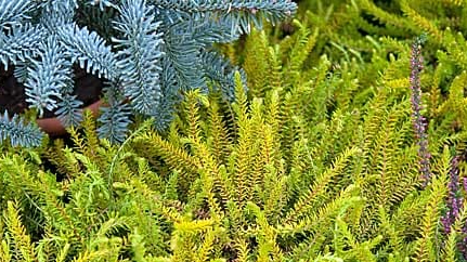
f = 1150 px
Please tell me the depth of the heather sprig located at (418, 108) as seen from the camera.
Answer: 38 inches.
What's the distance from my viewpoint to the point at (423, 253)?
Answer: 36 inches.
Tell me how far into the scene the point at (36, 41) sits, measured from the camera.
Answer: 37 inches.
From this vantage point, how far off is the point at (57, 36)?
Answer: 37 inches.
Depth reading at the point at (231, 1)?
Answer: 37 inches.
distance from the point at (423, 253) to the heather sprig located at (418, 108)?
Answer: 5 inches.
